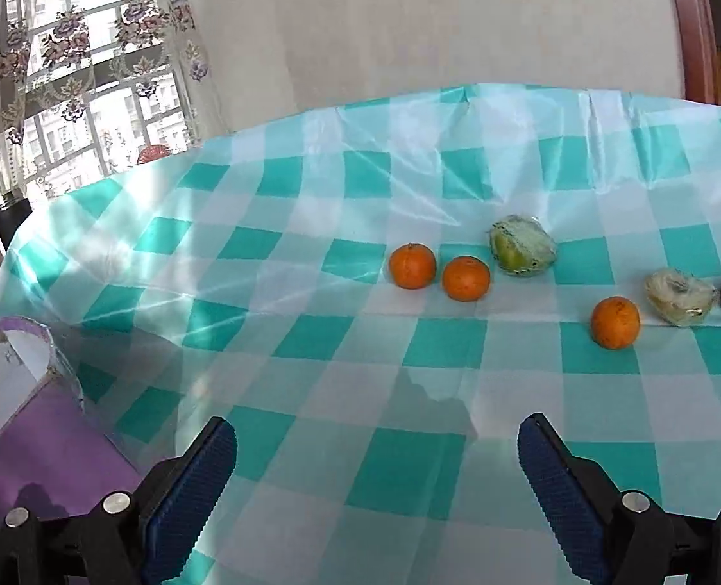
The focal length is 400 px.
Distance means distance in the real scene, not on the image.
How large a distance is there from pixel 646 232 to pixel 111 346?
0.548 m

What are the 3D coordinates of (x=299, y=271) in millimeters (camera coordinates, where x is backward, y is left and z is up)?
(-385, 59, 20)

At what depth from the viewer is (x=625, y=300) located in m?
0.228

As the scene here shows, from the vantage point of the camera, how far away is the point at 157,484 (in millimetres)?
75

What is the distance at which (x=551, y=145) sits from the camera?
0.352m

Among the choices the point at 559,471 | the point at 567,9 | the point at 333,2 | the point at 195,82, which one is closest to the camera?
the point at 559,471

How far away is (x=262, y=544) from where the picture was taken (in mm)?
177

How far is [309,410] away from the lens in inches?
10.28

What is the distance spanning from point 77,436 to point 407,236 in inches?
13.84

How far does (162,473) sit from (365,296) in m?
0.299

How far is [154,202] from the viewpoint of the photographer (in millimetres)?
438

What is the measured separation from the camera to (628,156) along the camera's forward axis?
0.318 metres

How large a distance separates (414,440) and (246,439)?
0.374 ft

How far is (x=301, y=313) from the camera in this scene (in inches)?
14.61

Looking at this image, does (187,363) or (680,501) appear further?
(187,363)

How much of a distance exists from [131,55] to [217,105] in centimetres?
33.4

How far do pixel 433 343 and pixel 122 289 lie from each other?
1.032ft

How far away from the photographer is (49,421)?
0.448 feet

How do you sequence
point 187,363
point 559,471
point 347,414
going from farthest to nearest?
point 187,363
point 347,414
point 559,471

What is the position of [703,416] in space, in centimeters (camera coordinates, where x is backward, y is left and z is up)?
(-16.4, -21.0, -7.3)

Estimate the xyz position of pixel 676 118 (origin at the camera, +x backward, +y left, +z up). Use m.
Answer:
(-0.279, -0.319, 0.187)

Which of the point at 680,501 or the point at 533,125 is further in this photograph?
the point at 533,125

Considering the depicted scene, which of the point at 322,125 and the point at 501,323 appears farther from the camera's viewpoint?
the point at 322,125
